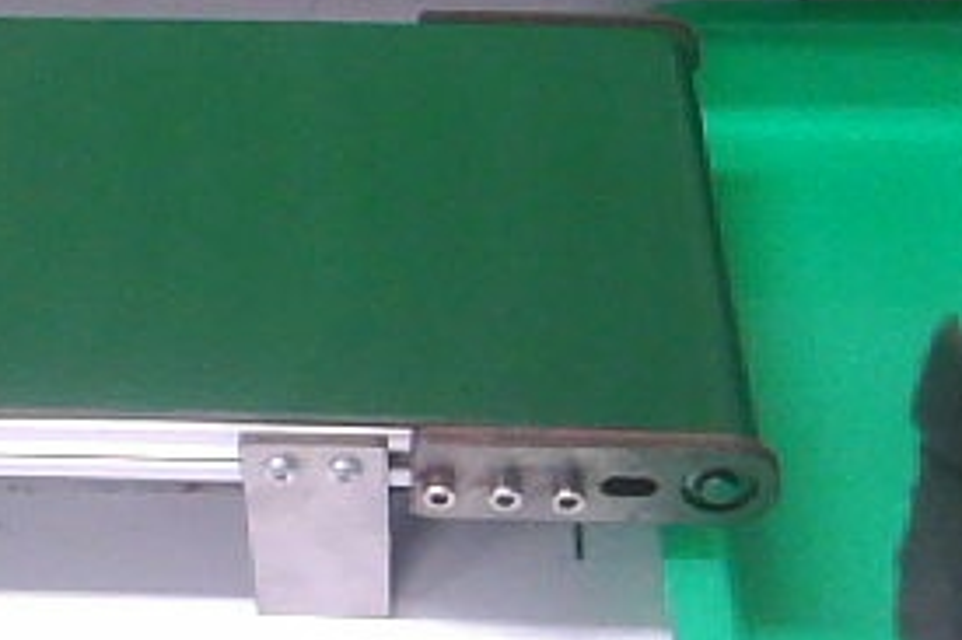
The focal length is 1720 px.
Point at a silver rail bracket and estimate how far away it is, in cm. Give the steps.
Location: (320, 487)
Edge pixels: (250, 526), (390, 526)
Span in pixels = 390 − 250 = 140 px
Real span ≈ 3.3 cm
Distance from the camera = focal length × real span ÷ span in pixels = 1720 × 3.3 ÷ 140 = 40.5 cm
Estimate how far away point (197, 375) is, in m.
0.400
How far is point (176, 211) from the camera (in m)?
0.443
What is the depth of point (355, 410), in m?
0.391
